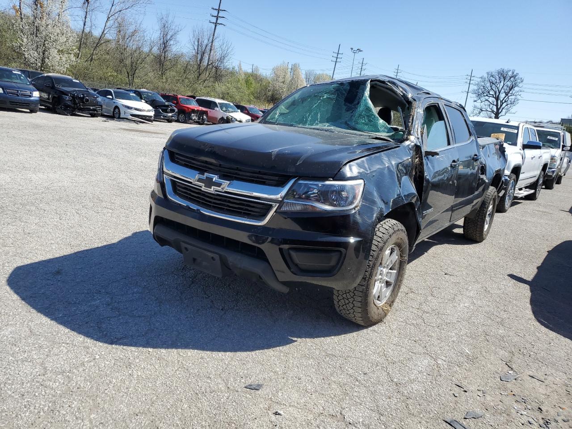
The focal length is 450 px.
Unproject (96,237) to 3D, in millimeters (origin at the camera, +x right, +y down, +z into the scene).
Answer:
(-1966, 239, 4711)

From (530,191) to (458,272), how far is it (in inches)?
286

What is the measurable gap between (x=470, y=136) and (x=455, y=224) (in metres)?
2.71

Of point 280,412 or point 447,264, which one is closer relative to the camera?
point 280,412

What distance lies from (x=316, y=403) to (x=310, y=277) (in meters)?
0.80

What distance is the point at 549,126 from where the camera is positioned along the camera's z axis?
25.2 m

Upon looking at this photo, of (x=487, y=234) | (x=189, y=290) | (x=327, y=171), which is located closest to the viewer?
(x=327, y=171)

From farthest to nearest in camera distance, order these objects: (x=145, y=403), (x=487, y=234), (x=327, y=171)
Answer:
1. (x=487, y=234)
2. (x=327, y=171)
3. (x=145, y=403)

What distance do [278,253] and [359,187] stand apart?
69 centimetres

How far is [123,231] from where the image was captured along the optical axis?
502 centimetres

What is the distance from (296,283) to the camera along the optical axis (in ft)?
10.2

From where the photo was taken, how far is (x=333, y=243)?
2932mm

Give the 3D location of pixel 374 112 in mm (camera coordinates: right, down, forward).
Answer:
(819, -942, 4195)

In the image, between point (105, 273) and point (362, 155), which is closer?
point (362, 155)

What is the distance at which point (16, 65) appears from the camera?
35.7 m

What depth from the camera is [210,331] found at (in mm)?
3152

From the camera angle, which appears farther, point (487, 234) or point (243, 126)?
point (487, 234)

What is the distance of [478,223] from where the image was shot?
20.7 ft

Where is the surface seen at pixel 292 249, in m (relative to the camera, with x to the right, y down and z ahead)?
(0.04, 0.23, 2.93)

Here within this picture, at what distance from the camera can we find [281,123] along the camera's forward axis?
4.41 meters

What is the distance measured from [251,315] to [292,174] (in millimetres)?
1209

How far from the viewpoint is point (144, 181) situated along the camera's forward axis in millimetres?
7820

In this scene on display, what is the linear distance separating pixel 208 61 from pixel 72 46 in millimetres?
17429
